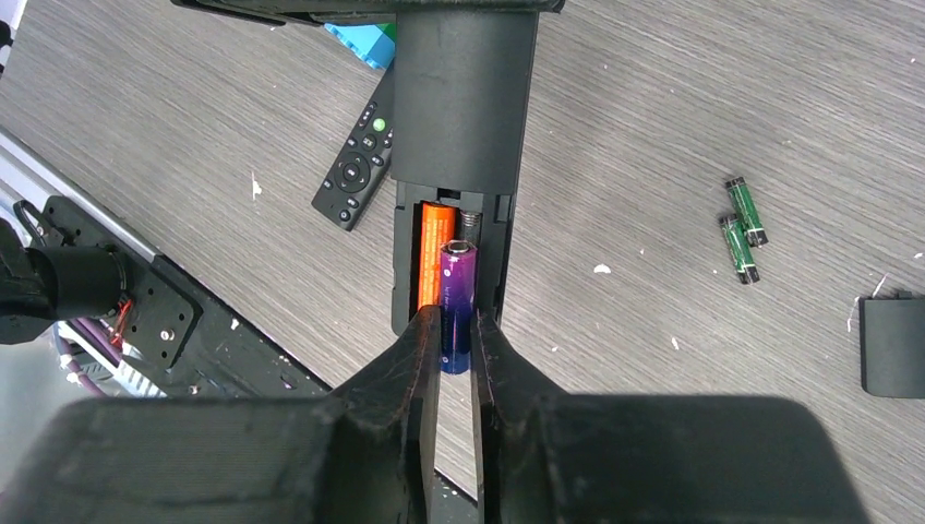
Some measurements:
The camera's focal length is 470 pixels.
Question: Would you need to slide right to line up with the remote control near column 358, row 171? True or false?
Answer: false

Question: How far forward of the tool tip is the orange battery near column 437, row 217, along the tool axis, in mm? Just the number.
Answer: 19

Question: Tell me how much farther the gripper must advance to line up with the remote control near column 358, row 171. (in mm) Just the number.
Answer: 187

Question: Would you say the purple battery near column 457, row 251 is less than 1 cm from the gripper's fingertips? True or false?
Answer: false

